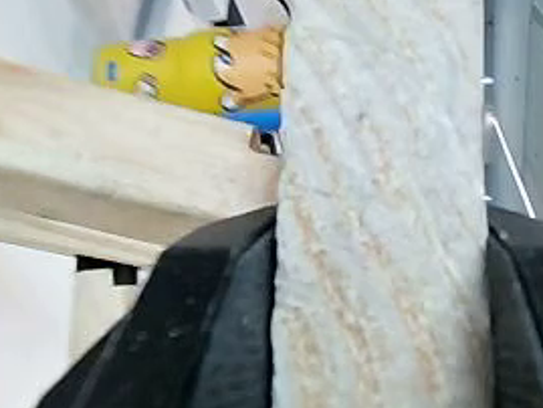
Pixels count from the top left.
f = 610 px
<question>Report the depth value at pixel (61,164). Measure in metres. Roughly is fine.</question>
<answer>0.12 m.</answer>
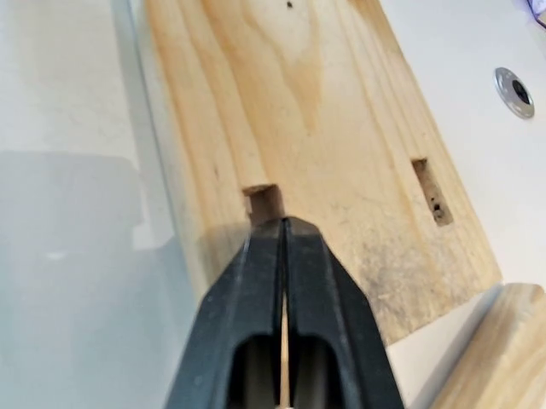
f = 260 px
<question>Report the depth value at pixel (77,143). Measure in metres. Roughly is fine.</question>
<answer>0.11 m.</answer>
